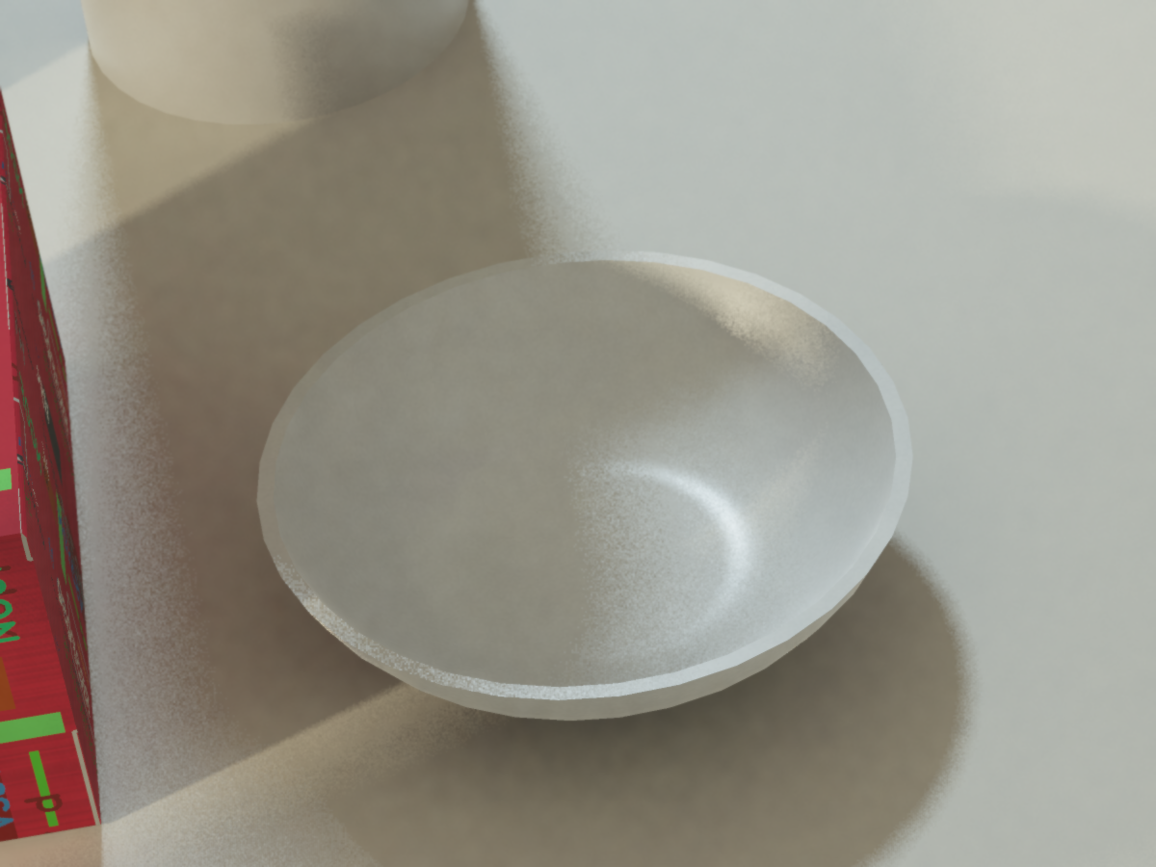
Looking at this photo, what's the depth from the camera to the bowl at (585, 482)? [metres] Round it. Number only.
0.66
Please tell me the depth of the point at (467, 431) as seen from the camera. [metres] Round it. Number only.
0.66
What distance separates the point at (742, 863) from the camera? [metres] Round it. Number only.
0.59
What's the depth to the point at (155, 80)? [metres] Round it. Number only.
0.76
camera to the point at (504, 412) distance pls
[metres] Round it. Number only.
0.67
